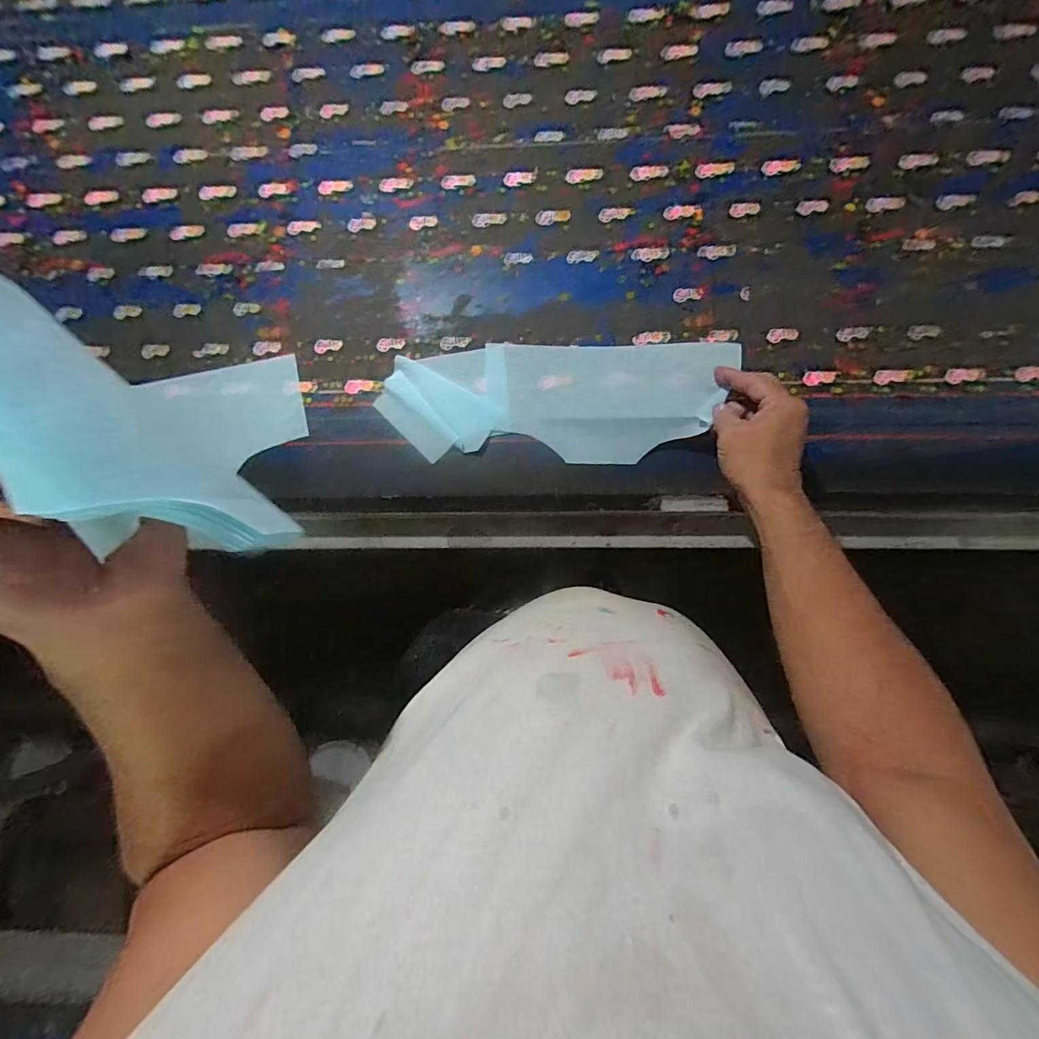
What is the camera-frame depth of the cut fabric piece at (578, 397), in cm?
53.4
